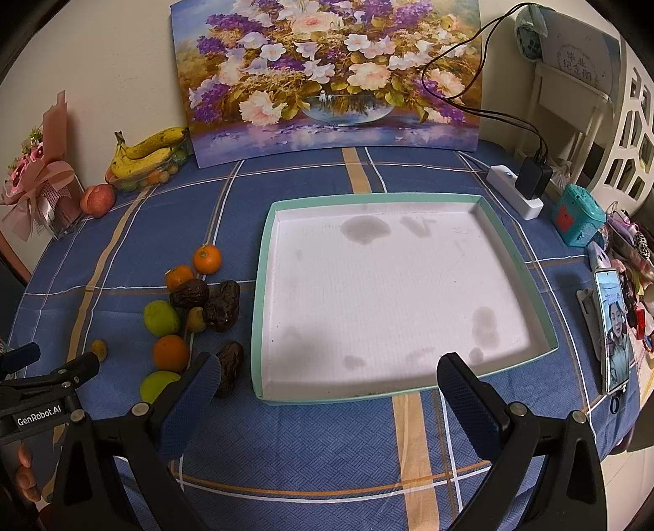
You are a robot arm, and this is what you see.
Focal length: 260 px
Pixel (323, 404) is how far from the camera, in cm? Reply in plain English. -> 18.9 centimetres, roughly.
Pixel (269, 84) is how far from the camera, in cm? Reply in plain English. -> 36.4 centimetres, roughly.
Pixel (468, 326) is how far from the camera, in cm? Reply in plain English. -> 22.1 centimetres, roughly.
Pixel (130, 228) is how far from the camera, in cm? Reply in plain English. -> 35.4 centimetres, roughly.
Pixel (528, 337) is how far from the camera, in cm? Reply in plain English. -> 20.5 centimetres, roughly.
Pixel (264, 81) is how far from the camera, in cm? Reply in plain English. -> 35.9 centimetres, roughly.
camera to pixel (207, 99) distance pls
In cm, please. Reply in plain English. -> Pixel (207, 99) sits about 36.7 centimetres away.
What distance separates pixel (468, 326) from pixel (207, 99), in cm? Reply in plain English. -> The distance is about 53.9 centimetres.
